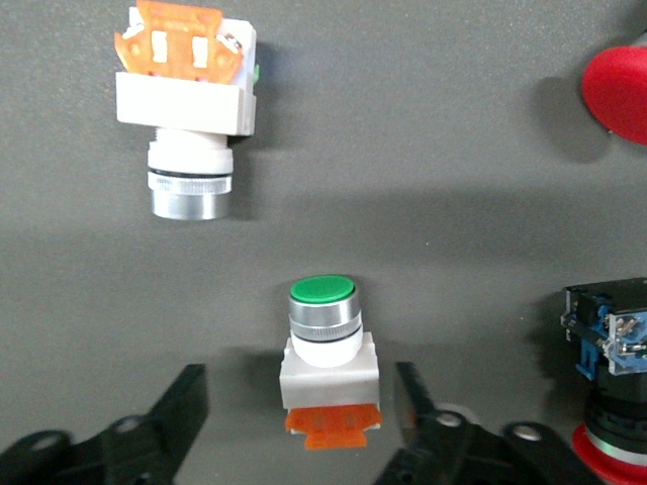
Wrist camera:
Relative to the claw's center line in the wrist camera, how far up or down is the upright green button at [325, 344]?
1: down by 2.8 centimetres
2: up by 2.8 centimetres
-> 2
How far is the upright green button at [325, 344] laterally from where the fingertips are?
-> right by 1.0 centimetres
